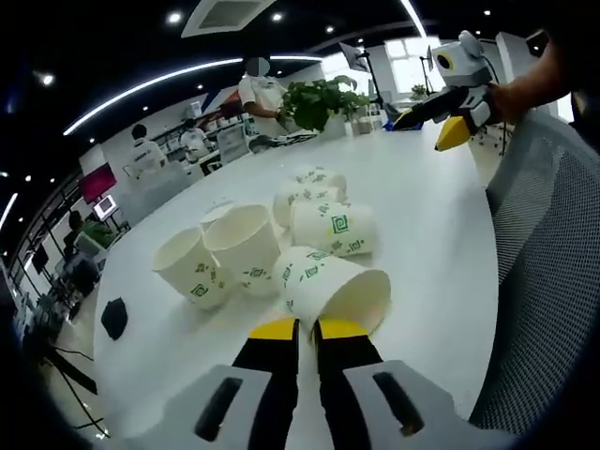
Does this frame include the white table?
Yes.
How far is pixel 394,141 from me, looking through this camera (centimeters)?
Approx. 57 centimeters.
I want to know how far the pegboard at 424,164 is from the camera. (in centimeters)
Not in this picture.
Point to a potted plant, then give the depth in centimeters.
319,99, 67 centimeters
